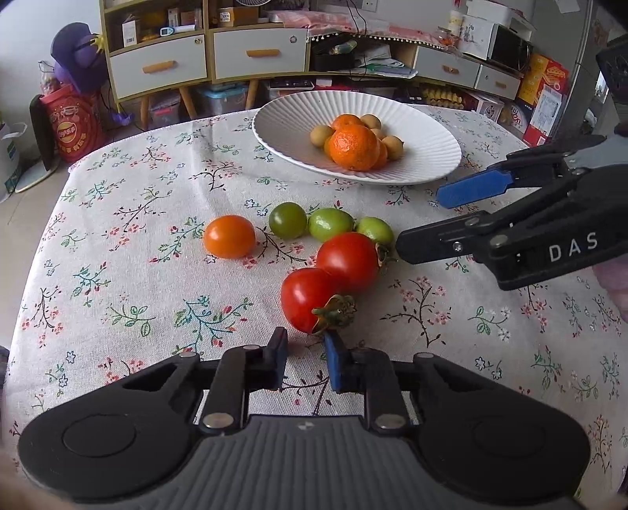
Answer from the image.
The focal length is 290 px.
Prompt: Seen from the wrist camera, is moving the red tomato seen at (349, 255) toward the orange tomato seen at (230, 236) a move to the right or to the left?
Response: left

Prompt: If the robot picked up the orange tomato seen at (230, 236), which horizontal direction would it need to carry it to reach the tan round fruit seen at (393, 144)?
Response: right

Prompt: If a person carried the white ribbed plate seen at (282, 126) to the red tomato seen at (349, 255), would they be moving it farther from the camera or closer to the camera?
Response: closer

Prompt: To get to the white ribbed plate seen at (282, 126), must the tan round fruit seen at (393, 144) move right or left in the picture?
Response: left

Prompt: For grasp planning: is the width of the orange tomato seen at (230, 236) less than 80 mm? Return a boolean.
Response: True

Prompt: Image-space vertical direction of the tan round fruit seen at (393, 144) relative to the red tomato seen at (349, 255): up or down?
Response: up

Prompt: which direction in depth does the white ribbed plate seen at (282, 126) travel to get to the orange tomato seen at (230, 236): farther from the camera or closer to it?
Response: closer

Prompt: The red tomato seen at (349, 255) stays put; to reach it, must the tan round fruit seen at (393, 144) move farther from the camera or closer to it?
Response: closer

